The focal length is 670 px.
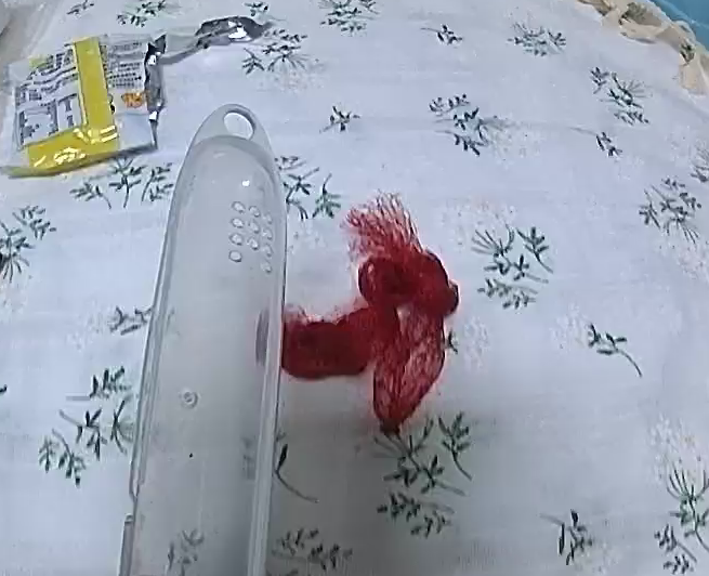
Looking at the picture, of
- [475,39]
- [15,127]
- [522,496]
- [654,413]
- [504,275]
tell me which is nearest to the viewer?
[522,496]

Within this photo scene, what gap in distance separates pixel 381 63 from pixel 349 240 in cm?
13.0

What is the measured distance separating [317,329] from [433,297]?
1.74 inches

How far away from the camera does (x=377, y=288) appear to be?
0.787ft

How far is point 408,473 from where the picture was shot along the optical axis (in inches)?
8.84

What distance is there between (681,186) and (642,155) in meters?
0.026

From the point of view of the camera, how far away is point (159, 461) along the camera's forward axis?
12.1 centimetres

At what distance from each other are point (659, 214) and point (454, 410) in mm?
161

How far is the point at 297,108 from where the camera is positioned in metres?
0.328

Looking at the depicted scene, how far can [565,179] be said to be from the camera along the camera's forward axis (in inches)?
12.41

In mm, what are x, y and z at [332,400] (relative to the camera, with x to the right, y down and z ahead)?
(-8, 40, 238)

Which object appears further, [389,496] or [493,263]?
[493,263]

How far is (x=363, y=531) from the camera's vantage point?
0.694ft

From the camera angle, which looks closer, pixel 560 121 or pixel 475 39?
pixel 560 121

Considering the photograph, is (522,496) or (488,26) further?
(488,26)

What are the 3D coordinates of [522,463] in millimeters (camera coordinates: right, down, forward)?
(62, 60, 230)

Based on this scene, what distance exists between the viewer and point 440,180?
306 mm

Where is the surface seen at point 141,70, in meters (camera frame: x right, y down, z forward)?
(-0.101, -0.115, 0.319)

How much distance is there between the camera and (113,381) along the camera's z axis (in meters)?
0.236

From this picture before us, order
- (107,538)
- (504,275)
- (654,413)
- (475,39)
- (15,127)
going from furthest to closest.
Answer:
1. (475,39)
2. (15,127)
3. (504,275)
4. (654,413)
5. (107,538)

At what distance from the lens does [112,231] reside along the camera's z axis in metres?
0.276

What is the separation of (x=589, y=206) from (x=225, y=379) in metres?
0.234

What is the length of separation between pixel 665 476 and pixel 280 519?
0.488ft
